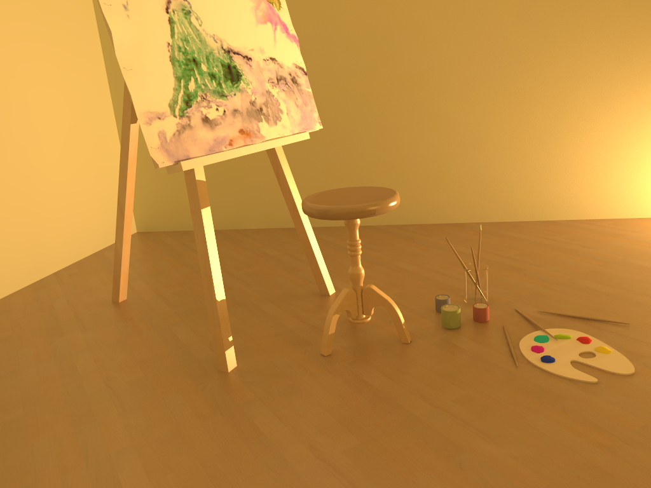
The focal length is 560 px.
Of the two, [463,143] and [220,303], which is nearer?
[220,303]

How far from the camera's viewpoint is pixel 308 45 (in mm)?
3502

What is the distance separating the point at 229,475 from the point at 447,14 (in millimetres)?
2811

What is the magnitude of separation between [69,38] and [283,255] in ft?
6.37

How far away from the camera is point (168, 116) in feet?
5.91

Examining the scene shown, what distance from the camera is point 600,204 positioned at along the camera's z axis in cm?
336

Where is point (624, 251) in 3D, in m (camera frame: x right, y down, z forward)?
(1.48, 0.04, 2.78)

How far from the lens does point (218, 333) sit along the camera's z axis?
1.97 m

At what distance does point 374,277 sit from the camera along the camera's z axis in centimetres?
277

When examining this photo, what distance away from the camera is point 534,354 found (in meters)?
1.88

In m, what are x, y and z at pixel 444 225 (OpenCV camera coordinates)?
(0.75, -0.11, 3.56)

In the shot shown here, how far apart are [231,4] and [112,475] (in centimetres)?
169

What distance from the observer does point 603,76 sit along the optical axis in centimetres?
316

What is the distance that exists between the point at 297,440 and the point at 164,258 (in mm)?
2138

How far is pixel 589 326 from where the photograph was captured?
205 centimetres

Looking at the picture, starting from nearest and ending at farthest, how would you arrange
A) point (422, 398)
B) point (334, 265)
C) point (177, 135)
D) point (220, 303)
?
1. point (422, 398)
2. point (177, 135)
3. point (220, 303)
4. point (334, 265)

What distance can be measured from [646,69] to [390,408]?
8.44 feet

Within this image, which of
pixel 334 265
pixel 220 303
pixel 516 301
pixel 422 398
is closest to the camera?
pixel 422 398

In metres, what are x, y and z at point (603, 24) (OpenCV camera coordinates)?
(1.52, -1.20, 3.09)

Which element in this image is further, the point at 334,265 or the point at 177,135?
the point at 334,265

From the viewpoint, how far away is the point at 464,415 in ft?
5.25

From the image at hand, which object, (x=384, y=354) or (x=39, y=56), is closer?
(x=384, y=354)

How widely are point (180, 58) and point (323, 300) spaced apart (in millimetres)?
1188
